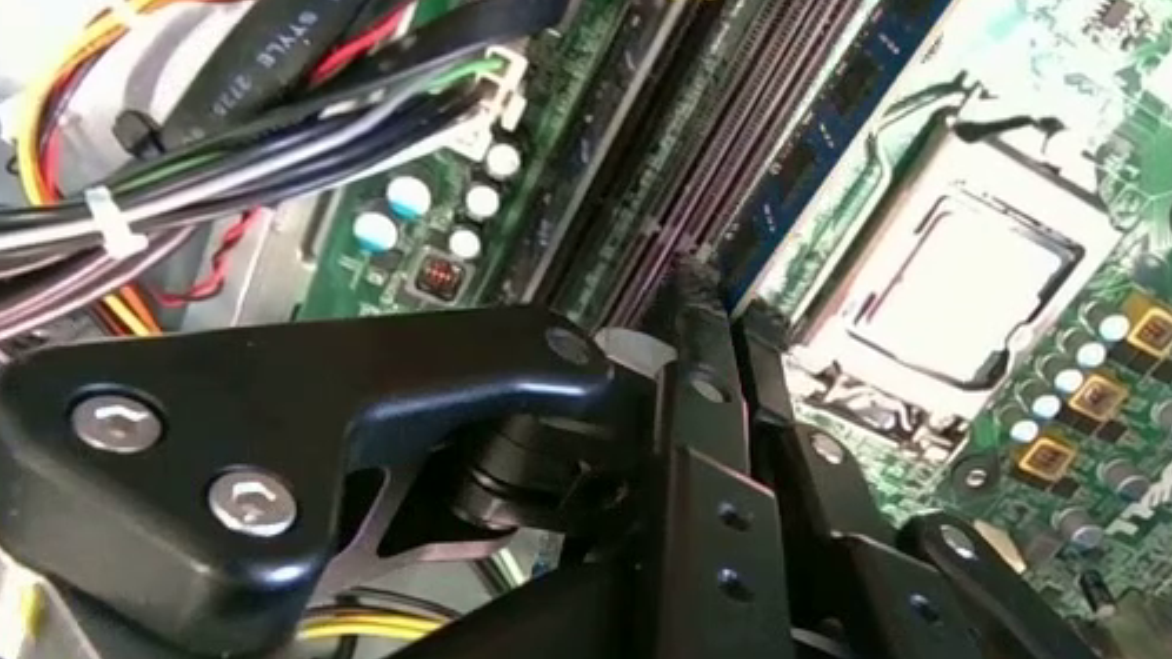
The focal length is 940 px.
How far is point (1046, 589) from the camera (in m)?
0.245
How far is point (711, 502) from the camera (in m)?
0.093
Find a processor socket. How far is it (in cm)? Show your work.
Position in the image: (984, 243)
Edge pixels: (880, 389), (1042, 163)
Size in pixels = √((1042 - 880)² + (389 - 163)²) = 278 px
Real size ≈ 5.5 cm
Distance from the camera = focal length · real size / size in pixels = 940 · 5.5 / 278 = 18.6 cm
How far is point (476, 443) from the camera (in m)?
0.107
